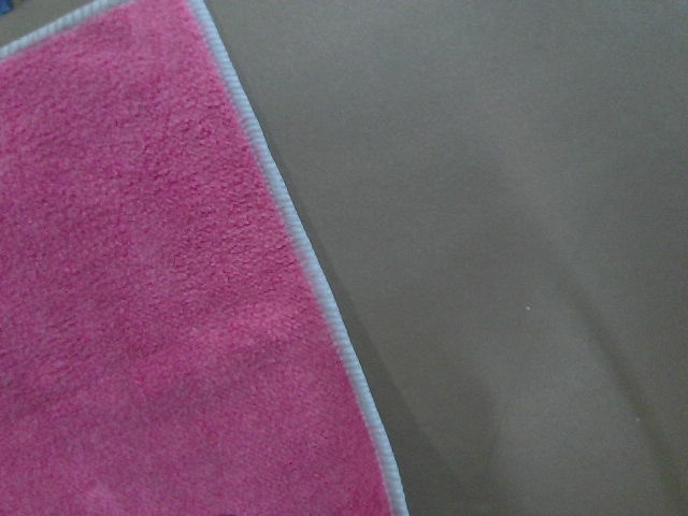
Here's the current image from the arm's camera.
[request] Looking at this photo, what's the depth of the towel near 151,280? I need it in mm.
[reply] 192 mm
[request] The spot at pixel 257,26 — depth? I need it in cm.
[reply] 19.1 cm
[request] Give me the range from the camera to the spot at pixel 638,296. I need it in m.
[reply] 0.180 m
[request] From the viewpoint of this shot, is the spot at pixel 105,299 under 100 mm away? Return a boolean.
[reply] false
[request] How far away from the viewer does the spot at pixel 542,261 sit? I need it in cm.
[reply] 18.3 cm
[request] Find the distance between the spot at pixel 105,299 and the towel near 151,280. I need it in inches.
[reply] 0.8 in
